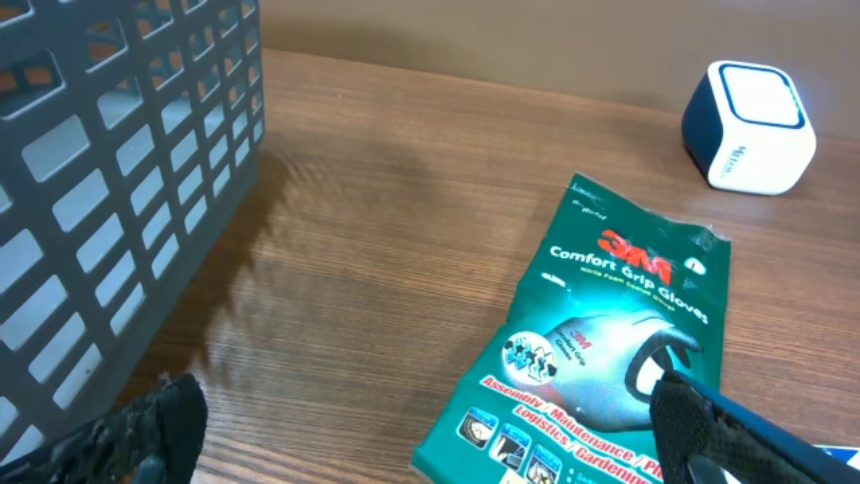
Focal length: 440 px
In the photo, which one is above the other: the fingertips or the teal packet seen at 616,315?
The teal packet seen at 616,315.
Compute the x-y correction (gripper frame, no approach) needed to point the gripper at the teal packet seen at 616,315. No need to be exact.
Right by 117 mm / down by 89 mm.
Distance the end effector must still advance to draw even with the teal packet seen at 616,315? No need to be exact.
Around 155 mm.
